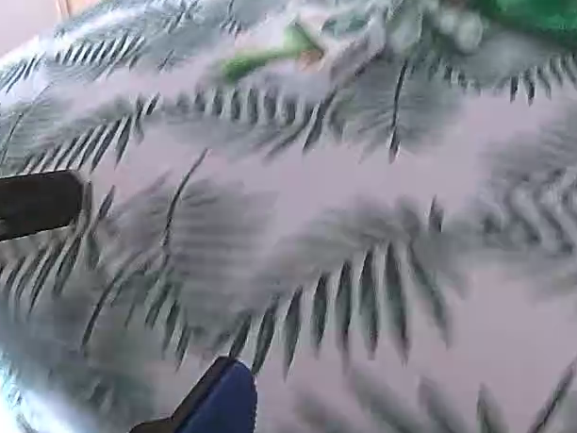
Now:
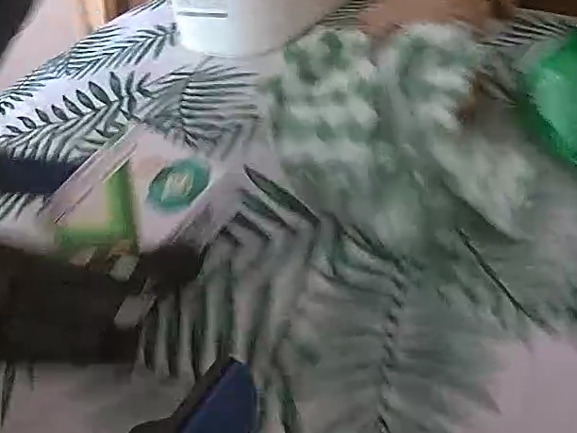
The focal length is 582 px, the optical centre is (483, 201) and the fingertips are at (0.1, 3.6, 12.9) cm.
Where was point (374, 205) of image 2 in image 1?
[392, 27]
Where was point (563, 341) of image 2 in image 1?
[502, 96]
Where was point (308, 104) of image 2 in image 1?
out of view
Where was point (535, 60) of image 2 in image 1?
out of view
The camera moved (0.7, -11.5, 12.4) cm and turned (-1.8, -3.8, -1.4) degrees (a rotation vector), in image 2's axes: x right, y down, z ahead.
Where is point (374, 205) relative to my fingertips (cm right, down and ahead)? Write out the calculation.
Same point in image 1: (392, 27)
Lens distortion: small
Corrected for the turn = (392, 27) rotated by (1.8, 3.8, 1.4) degrees = (435, 7)
Shift in y = 7 − 205 = -198 px
Pixels from centre = 7 − 201 = -194 px
Depth = (focal length × move down − pixels from centre × move ahead) / shift = (582 × (-11.5) − (-194) × 12.4) / (-198) = (-6693 − (-2405.6)) / (-198) = -4287.4 / (-198) = 21.7 cm
Right of the camera = (x − centre x) × depth / focal length = (374 − 483) × 21.7 / 582 = -4.1 cm
Down from the camera = (y − centre y) × depth / focal length = (205 − 201) × 21.7 / 582 = 0.1 cm
Offset = (right, down, depth) − fingertips = (-4.1, 0.1, 21.7) − (0.1, 3.6, 12.9) = (-4.2, -3.5, 8.8) cm
Would the fingertips close on that exact spot? no
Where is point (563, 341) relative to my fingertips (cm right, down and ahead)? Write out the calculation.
Same point in image 1: (502, 96)
Lens distortion: small
Corrected for the turn = (502, 96) rotated by (1.8, 3.8, 1.4) degrees = (544, 77)
Shift in y = 77 − 341 = -264 px
Pixels from centre = 77 − 201 = -124 px
Depth = (focal length × move down − pixels from centre × move ahead) / shift = (582 × (-11.5) − (-124) × 12.4) / (-264) = (-6693 − (-1537.6)) / (-264) = -5155.4 / (-264) = 19.5 cm
Right of the camera ≈ 2.8 cm
Down from the camera ≈ 4.8 cm
Offset = (right, down, depth) − fingertips = (2.8, 4.8, 19.5) − (0.1, 3.6, 12.9) = (2.7, 1.2, 6.6) cm
Would the fingertips close on that exact spot? no
